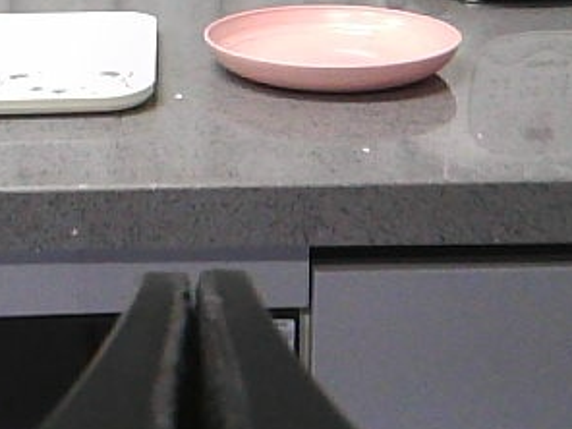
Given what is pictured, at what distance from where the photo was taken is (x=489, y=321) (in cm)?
59.7

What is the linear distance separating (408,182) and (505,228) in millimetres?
63

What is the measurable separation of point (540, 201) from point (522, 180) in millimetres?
17

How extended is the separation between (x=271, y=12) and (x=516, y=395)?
1.209 feet

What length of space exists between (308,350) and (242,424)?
51.6 centimetres

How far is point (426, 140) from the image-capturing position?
60.7 cm

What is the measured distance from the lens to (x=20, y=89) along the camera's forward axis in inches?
26.71

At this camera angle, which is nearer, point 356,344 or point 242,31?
point 356,344

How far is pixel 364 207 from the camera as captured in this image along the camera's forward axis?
0.547 metres

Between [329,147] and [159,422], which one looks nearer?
[159,422]

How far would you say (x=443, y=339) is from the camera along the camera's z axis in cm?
59.9

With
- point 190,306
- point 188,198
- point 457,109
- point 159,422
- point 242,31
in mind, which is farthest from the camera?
point 242,31

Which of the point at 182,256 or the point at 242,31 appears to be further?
the point at 242,31

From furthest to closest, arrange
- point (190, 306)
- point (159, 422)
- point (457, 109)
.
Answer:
point (457, 109) > point (190, 306) > point (159, 422)

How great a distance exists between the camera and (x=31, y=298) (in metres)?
0.563

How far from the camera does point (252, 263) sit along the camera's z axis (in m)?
0.567

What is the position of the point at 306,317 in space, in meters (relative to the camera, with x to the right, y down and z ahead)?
(0.012, 0.061, 0.588)

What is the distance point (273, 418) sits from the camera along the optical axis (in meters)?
0.085

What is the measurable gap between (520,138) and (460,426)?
0.182m

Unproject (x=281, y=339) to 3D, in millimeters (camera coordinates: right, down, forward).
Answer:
(-1, 12, 99)

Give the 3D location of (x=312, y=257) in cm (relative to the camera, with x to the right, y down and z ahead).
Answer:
(1.5, 2.5, 57.7)

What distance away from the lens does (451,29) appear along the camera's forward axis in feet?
2.450

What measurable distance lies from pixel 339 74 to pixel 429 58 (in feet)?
0.226
